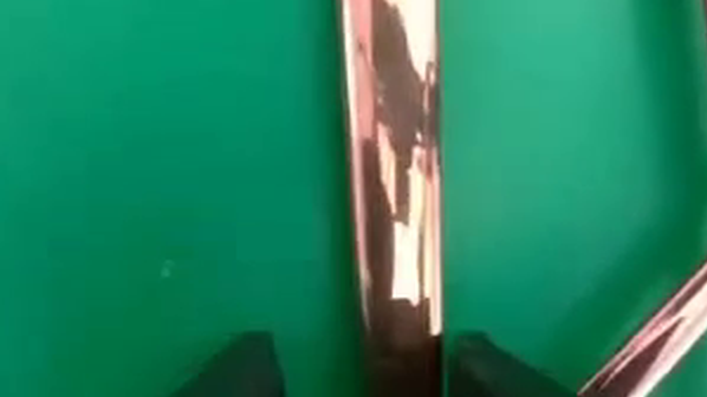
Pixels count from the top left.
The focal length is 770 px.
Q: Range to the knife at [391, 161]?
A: ~93 mm.
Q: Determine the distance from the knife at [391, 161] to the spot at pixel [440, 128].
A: ~7 mm.
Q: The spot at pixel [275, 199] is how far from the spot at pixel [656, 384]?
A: ~54 mm.
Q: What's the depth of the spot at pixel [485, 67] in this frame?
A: ~96 mm.
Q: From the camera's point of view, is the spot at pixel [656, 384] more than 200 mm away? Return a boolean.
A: False
